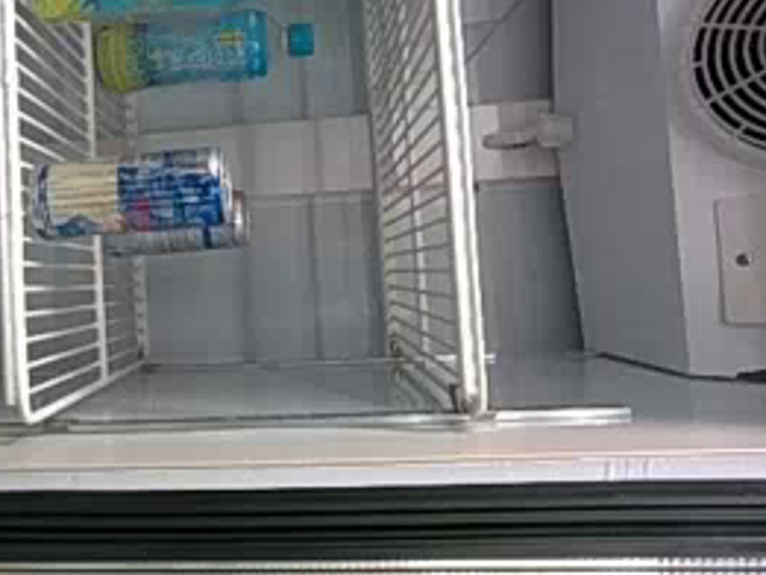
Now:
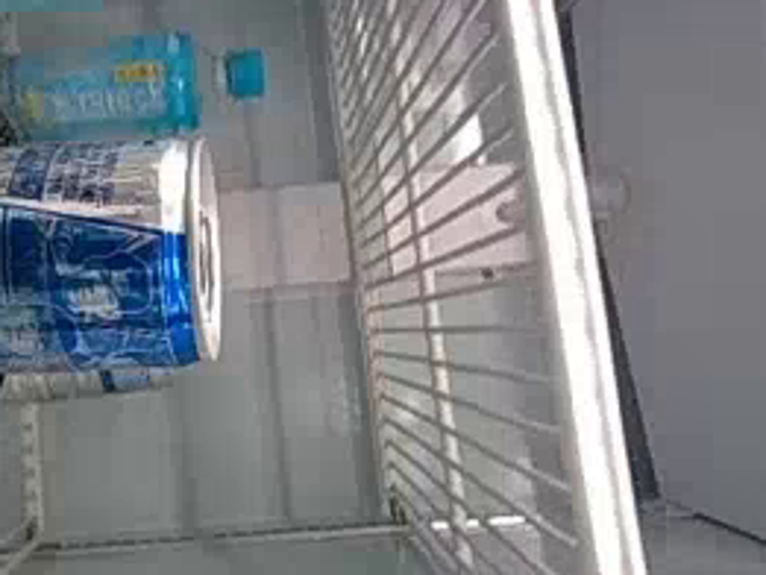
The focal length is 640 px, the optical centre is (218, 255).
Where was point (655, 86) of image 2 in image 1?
[595, 50]
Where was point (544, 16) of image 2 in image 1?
[456, 27]
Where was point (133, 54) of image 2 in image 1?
[226, 26]
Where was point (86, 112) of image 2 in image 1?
[193, 65]
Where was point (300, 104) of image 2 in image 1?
[340, 56]
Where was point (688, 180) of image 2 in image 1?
[607, 119]
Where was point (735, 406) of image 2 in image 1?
[623, 273]
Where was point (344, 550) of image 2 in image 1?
[356, 368]
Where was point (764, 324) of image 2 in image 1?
[639, 215]
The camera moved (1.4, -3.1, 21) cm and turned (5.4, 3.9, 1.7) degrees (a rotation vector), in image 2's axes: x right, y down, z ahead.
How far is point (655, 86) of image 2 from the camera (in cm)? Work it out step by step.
Match in image 1: (595, 50)
Lens distortion: small
With the camera's turn undone = (595, 50) rotated by (-5.4, -3.9, -1.7) degrees = (525, 111)
Shift in x = 525 - 655 = -130 px
Pixels from centre = 525 - 218 = 307 px
Depth = (focal length * move right - pixels from centre * move ahead) / shift = (640 * 1.4 - 307 * 21) / (-130) = (896 - 6447) / (-130) = -5551 / (-130) = 42.7 cm
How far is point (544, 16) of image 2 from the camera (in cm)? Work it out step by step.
Match in image 1: (456, 27)
Lens distortion: small
With the camera's turn undone = (456, 27) rotated by (-5.4, -3.9, -1.7) degrees = (396, 91)
Shift in x = 396 - 544 = -148 px
Pixels from centre = 396 - 218 = 178 px
Depth = (focal length * move right - pixels from centre * move ahead) / shift = (640 * 1.4 - 178 * 21) / (-148) = (896 - 3738) / (-148) = -2842 / (-148) = 19.2 cm
